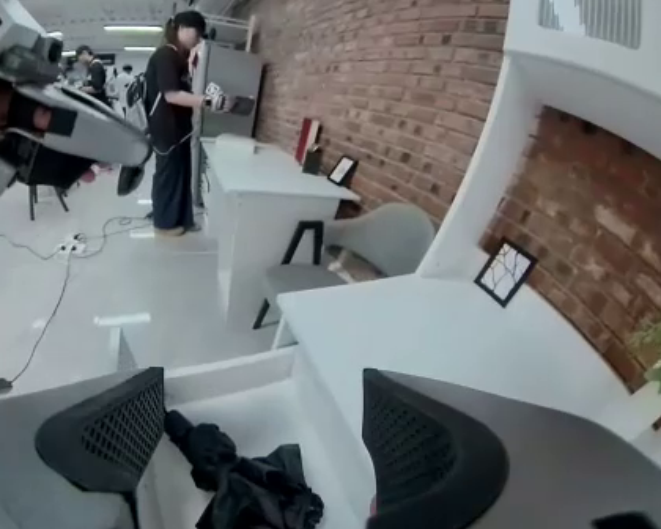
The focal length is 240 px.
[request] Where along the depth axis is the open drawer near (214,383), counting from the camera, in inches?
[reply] 14.2
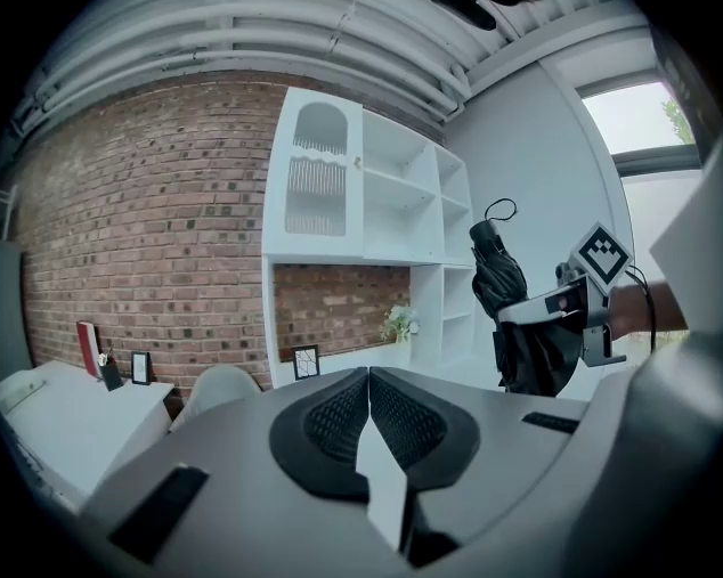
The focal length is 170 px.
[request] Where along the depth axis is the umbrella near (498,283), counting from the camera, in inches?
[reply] 7.4
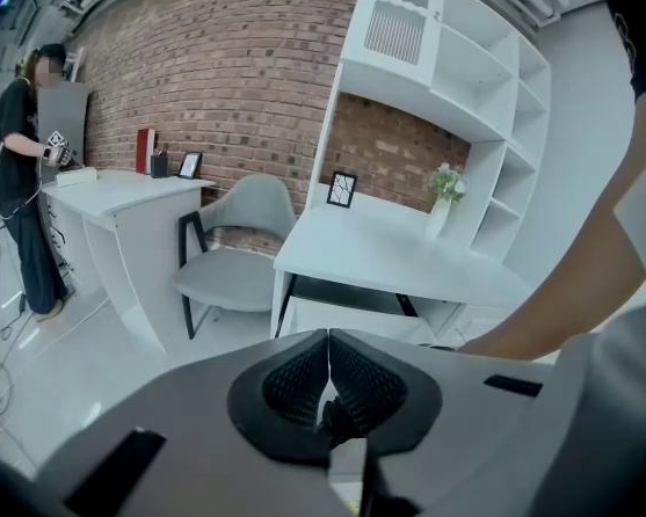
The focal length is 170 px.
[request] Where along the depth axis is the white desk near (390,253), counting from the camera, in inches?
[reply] 16.2
